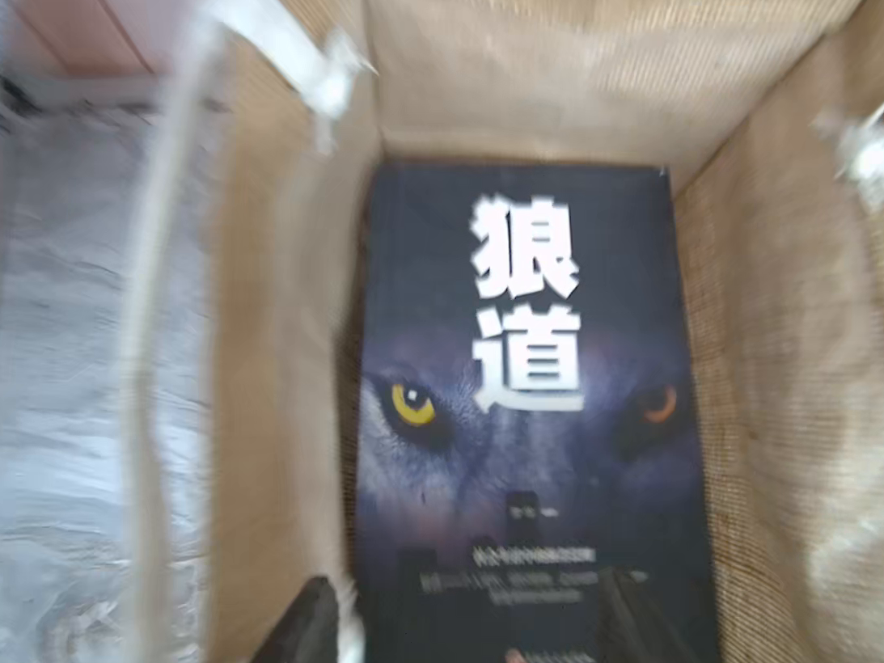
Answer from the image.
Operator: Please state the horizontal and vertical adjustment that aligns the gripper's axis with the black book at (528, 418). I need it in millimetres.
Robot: right by 26 millimetres and down by 69 millimetres
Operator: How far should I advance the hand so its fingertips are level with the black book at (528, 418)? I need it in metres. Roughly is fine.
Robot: roughly 0.13 metres
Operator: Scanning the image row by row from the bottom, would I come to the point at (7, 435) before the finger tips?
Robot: no
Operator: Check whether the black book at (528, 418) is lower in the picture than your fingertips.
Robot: no
